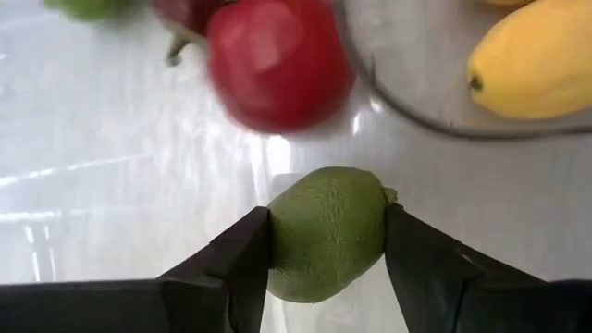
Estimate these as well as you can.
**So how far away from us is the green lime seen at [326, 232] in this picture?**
Close to 9.2 cm.

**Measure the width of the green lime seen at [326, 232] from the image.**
Best guess: 3.7 cm.

